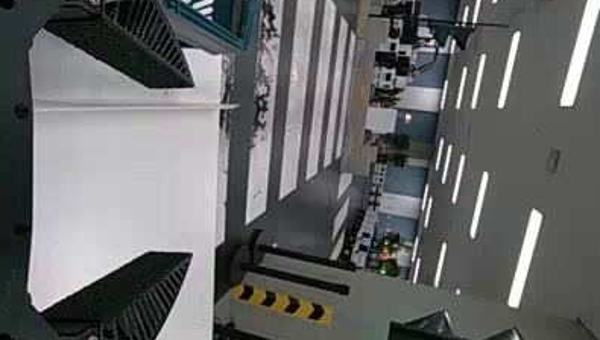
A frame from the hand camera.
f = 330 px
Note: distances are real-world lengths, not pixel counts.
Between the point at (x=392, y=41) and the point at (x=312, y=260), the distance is twenty-four feet.
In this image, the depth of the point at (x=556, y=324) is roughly eight feet.
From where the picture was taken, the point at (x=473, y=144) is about twenty-four feet away.
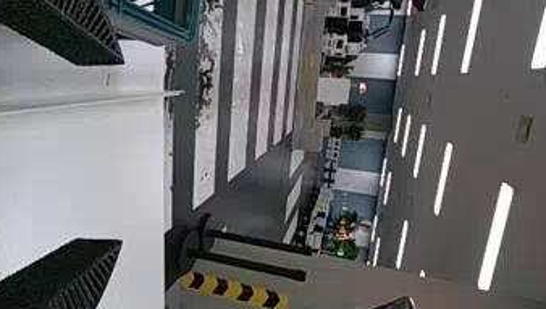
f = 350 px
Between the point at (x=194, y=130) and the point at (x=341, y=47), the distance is twenty-three feet.
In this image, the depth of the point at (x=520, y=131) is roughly twelve feet.
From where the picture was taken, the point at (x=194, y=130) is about eight feet away.
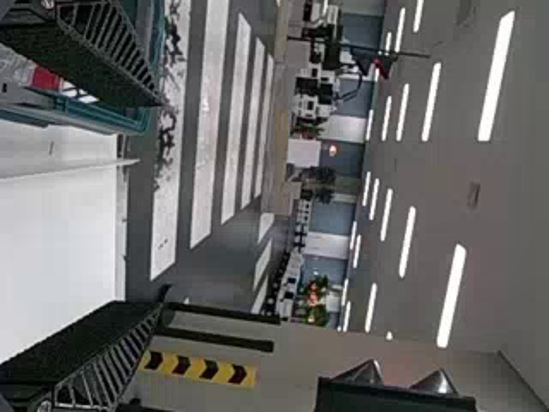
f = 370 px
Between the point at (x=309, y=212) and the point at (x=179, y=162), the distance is thirty-six feet.
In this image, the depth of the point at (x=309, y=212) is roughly forty-five feet.
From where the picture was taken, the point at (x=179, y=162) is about nine feet away.
